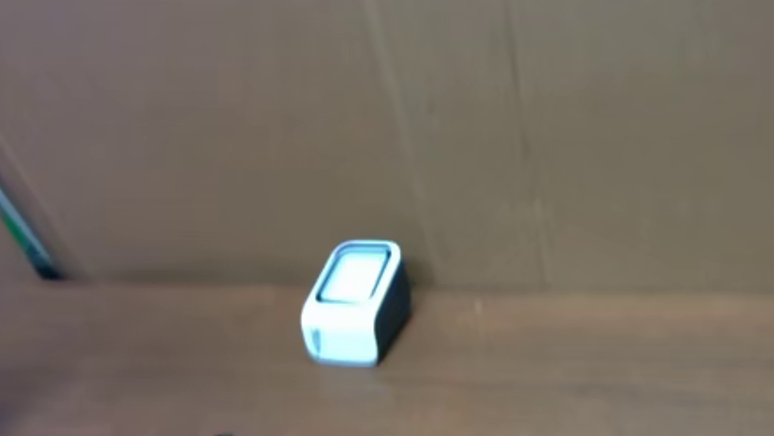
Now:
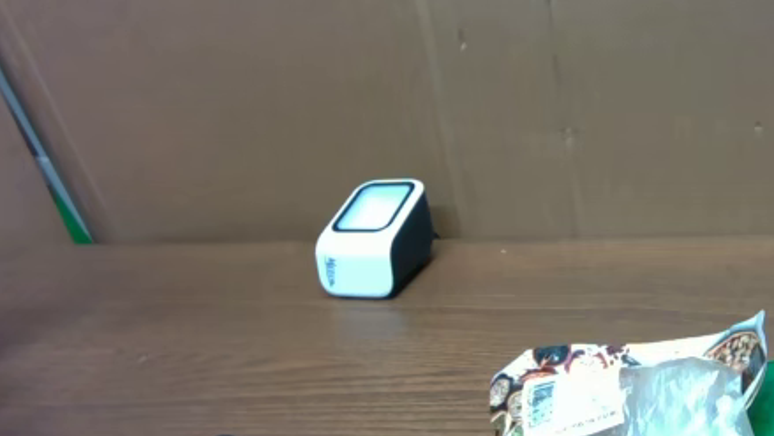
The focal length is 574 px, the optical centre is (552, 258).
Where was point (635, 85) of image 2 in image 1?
[600, 161]
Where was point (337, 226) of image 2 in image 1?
[320, 296]
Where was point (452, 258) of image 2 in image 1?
[431, 312]
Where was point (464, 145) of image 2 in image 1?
[437, 206]
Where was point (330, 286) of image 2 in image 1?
[317, 353]
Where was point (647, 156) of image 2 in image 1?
[612, 222]
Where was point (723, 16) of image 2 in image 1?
[681, 105]
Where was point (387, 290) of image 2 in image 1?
[372, 358]
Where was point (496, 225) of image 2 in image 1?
[470, 275]
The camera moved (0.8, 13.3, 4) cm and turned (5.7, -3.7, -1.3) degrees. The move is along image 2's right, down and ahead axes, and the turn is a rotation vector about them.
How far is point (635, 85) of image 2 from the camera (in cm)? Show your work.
Same point in image 1: (600, 161)
Lens distortion: small
With the camera's turn undone = (600, 161) rotated by (-5.7, 3.7, 1.3) degrees = (638, 220)
Disparity in y = 220 − 85 = 135 px
Pixels from centre = 220 − 258 = -38 px
Depth = (focal length × move down − pixels from centre × move ahead) ÷ disparity = (574 × 13.3 − (-38) × 4) ÷ 135 = (7634.2 − (-152)) ÷ 135 = 7786.2 ÷ 135 = 57.7 cm
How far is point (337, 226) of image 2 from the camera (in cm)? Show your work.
Same point in image 1: (320, 296)
Lens distortion: small
With the camera's turn undone = (320, 296) rotated by (-5.7, 3.7, 1.3) degrees = (358, 348)
Disparity in y = 348 − 226 = 122 px
Pixels from centre = 348 − 258 = 90 px
Depth = (focal length × move down − pixels from centre × move ahead) ÷ disparity = (574 × 13.3 − 90 × 4) ÷ 122 = (7634.2 − 360) ÷ 122 = 7274.2 ÷ 122 = 59.6 cm
